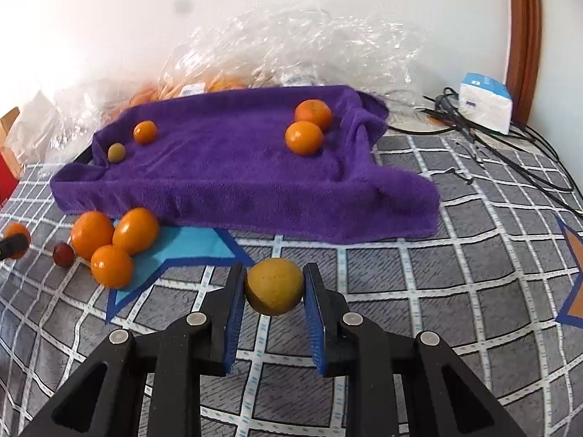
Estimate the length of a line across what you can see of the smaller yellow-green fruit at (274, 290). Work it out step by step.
Actual size ≈ 2.5 cm
Endpoints: (274, 257), (274, 316)
Apparent size = 316 - 257 = 59 px
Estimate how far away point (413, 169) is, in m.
0.212
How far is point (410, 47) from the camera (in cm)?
30.0
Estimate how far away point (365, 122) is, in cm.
21.2
